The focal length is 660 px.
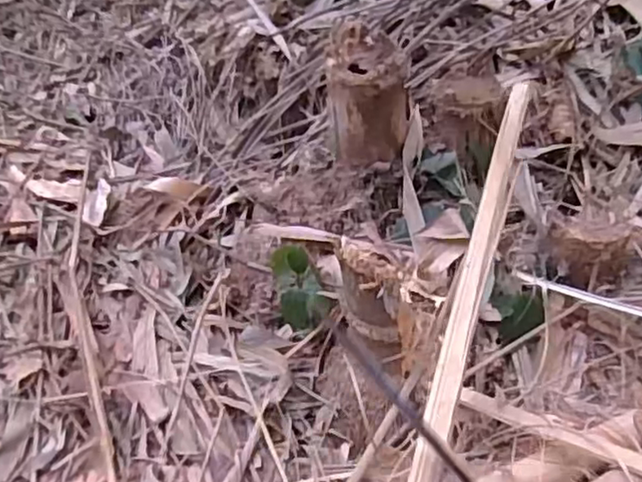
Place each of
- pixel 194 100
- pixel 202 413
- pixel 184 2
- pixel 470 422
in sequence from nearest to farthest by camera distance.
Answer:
1. pixel 470 422
2. pixel 202 413
3. pixel 194 100
4. pixel 184 2

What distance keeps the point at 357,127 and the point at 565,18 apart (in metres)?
0.542

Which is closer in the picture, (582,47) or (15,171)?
(582,47)

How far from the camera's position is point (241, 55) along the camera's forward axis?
147.3 centimetres

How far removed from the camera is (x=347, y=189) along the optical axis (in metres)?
1.049

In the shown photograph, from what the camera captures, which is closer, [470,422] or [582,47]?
[470,422]

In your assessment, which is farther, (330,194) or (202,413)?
(330,194)

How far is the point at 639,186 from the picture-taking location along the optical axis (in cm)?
100.7

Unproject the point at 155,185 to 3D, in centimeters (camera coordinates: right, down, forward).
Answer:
(-32.5, -11.1, 132.7)

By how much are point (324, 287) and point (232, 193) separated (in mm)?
389

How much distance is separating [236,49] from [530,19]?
64.8 cm

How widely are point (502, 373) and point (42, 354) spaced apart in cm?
69.8

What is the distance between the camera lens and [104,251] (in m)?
1.241

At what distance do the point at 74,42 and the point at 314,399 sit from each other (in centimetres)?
163.5

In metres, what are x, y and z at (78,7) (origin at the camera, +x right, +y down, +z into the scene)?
(-0.844, -0.817, 2.360)

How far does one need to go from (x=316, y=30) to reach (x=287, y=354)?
0.757 m

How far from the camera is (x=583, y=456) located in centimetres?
71.6

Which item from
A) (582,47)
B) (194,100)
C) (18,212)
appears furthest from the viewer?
(194,100)

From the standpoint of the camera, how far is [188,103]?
58.30 inches

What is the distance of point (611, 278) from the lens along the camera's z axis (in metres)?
0.856

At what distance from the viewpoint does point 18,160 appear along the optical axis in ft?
4.781

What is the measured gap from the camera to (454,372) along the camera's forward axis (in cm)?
36.0

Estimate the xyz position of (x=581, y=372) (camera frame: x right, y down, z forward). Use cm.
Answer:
(34.0, 17.3, 83.6)
